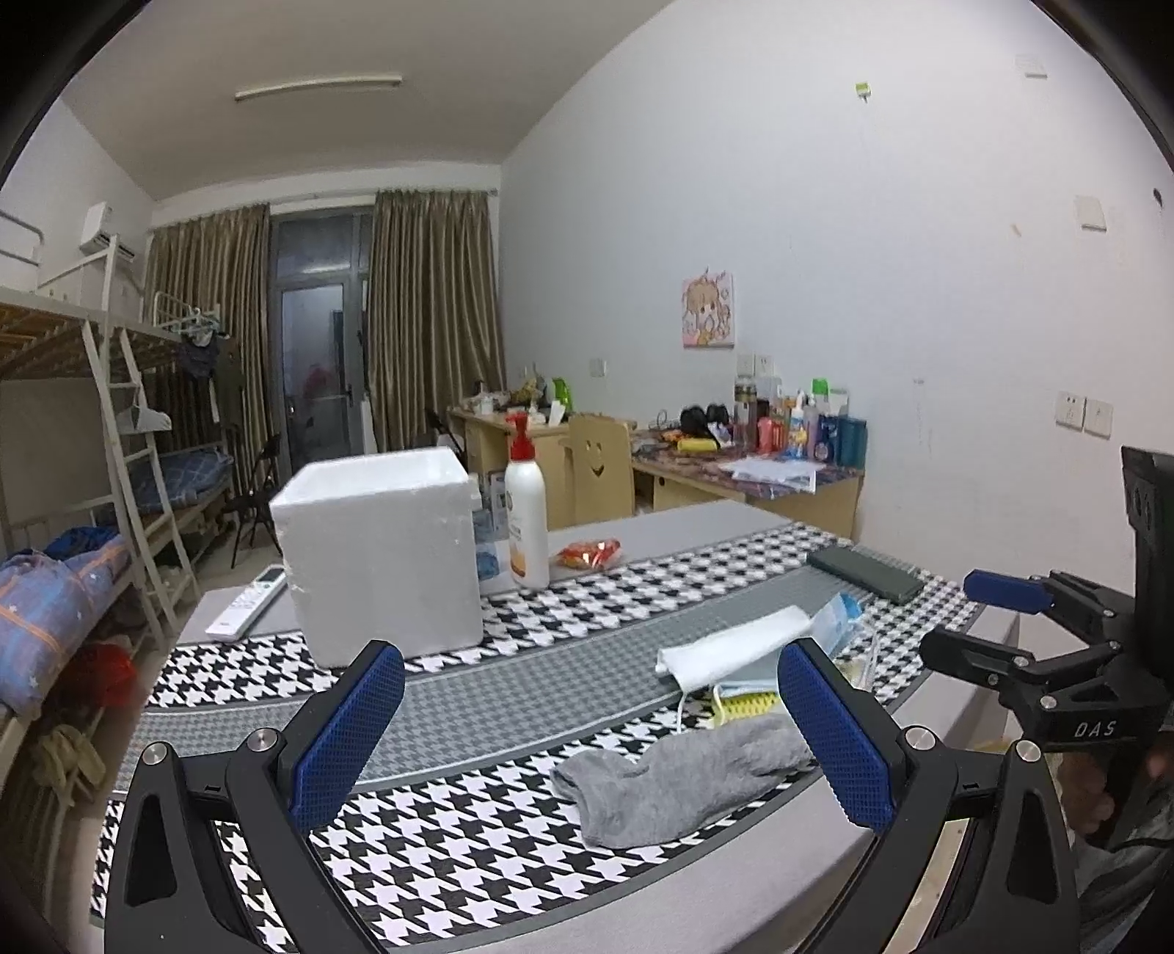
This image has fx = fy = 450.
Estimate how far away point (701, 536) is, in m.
0.674
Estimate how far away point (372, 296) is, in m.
3.160
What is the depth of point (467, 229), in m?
3.379
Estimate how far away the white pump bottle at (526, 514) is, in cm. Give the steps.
Physical size: about 19.9 cm
Opposite edges: (520, 411), (531, 588)
Size in pixels = sqrt((531 - 520)^2 + (588 - 411)^2) = 177 px
Depth = focal length * physical size / size in pixels = 450 * 19.9 / 177 = 50.6 cm
